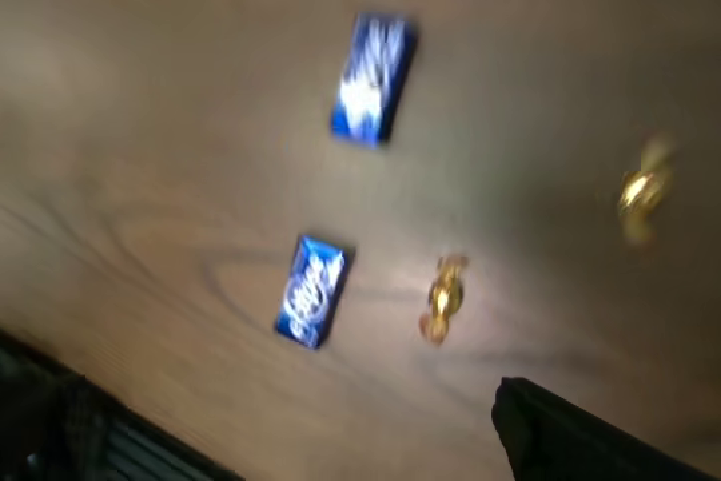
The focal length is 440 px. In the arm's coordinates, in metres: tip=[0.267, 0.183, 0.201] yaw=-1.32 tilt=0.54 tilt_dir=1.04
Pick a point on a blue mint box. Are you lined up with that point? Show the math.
Blue mint box: pixel (383, 34)
Going straight down, the gripper lands at: (425, 258)
Offset right in the picture: about -0.028 m
Offset up in the picture: about 0.139 m
Picture right, in the arm's axes = (cos(yaw), sin(yaw)) = (cos(-1.32), sin(-1.32)) = (0.248, -0.969)
Picture up, in the arm's axes = (-sin(yaw), cos(yaw)) = (0.969, 0.248)
Move = offset right * picture right + offset up * picture up = -0.028 * (0.248, -0.969) + 0.139 * (0.969, 0.248) = (0.128, 0.062) m
Target = tip + move = (0.267, 0.183) + (0.128, 0.062) = (0.395, 0.245) m
Length of the move = sqrt(0.128^2 + 0.062^2) = 0.142 m
Lined up (within 0.02 m)? 0.142 >= 0.02, so no
